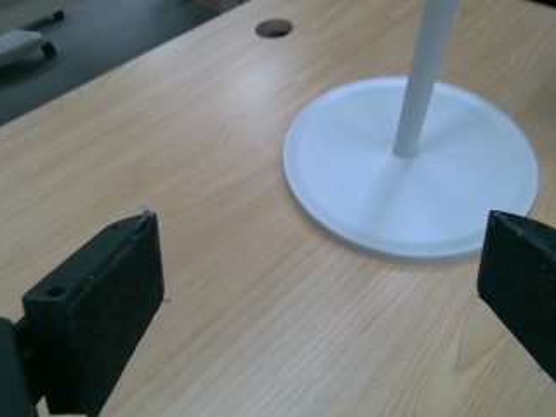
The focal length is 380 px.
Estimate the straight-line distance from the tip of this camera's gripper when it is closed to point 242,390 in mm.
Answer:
161

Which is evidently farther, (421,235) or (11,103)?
(11,103)

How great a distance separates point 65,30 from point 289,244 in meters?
2.06

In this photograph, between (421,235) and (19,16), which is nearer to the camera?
(421,235)

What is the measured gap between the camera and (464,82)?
1.264ft

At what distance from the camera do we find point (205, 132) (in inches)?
14.84

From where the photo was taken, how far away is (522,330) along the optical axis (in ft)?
0.27

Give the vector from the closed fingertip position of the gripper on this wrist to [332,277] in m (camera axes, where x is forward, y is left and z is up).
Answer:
(0.158, -0.029, -0.042)

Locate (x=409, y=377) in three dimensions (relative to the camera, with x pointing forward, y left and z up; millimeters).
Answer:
(226, -79, -103)

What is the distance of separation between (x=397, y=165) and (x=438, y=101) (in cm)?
9.4

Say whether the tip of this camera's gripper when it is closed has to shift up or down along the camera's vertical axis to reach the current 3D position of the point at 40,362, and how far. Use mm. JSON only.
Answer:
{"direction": "down", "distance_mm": 18}

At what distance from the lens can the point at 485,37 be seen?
42.9 centimetres

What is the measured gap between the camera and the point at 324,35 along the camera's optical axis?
46.5cm

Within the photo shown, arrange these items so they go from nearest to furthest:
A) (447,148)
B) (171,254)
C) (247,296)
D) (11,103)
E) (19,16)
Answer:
(247,296) < (171,254) < (447,148) < (19,16) < (11,103)

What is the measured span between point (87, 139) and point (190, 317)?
0.766 ft

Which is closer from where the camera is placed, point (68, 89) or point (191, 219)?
point (191, 219)

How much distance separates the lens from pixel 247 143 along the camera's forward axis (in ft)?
1.19

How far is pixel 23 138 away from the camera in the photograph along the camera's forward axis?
0.40 meters

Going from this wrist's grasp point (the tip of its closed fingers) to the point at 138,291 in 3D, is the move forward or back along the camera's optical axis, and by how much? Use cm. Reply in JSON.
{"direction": "back", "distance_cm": 2.9}

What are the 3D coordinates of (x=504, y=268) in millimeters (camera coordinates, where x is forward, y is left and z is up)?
(86, -53, -14)

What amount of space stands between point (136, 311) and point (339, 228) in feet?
0.71

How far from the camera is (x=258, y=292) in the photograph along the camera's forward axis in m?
0.27

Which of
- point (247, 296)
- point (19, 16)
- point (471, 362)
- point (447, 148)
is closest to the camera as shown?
point (471, 362)

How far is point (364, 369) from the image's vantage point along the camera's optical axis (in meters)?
0.23

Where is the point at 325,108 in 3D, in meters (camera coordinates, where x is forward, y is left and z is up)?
(0.368, -0.046, 0.097)

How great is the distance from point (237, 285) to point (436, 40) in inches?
8.50

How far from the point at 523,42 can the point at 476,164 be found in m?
0.22
